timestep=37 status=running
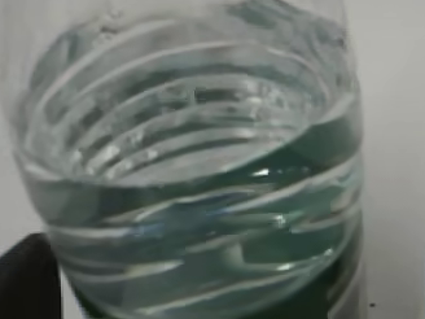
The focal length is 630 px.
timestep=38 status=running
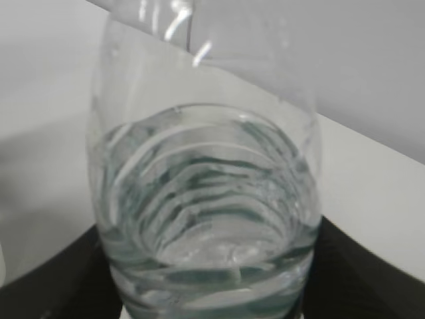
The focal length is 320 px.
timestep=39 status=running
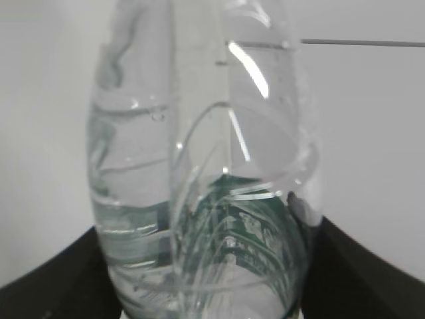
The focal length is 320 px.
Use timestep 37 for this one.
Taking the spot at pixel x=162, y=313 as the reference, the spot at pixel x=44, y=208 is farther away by 14.0 cm.
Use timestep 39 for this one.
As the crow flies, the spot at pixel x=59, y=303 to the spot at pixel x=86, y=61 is 36.2 cm.
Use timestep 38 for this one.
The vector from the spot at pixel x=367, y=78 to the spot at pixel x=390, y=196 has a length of 12.1 cm.
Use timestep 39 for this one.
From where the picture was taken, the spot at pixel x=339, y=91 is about 33.7 cm away.
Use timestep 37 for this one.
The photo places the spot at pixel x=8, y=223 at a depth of 25.1 cm.
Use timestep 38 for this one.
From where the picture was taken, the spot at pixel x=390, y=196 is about 27.6 cm away.
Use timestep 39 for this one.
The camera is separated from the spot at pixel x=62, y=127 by 34.2 cm.
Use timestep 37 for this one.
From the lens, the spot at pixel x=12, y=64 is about 35.6 cm away.
